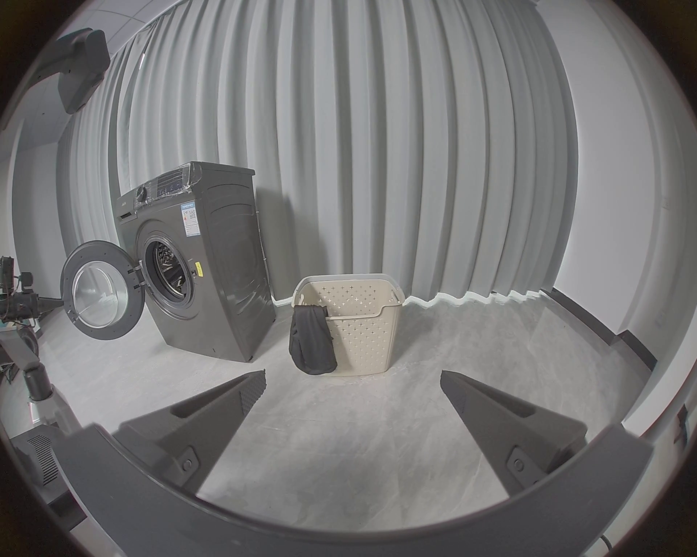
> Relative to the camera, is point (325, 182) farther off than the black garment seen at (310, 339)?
yes
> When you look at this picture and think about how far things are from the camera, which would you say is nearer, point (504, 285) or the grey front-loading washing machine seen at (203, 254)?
grey front-loading washing machine seen at (203, 254)
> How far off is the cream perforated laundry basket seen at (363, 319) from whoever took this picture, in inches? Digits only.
23.8
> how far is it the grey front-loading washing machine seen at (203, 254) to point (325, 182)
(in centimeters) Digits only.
72.0
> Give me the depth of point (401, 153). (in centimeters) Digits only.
87.0
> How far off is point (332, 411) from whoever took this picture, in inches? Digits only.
23.1
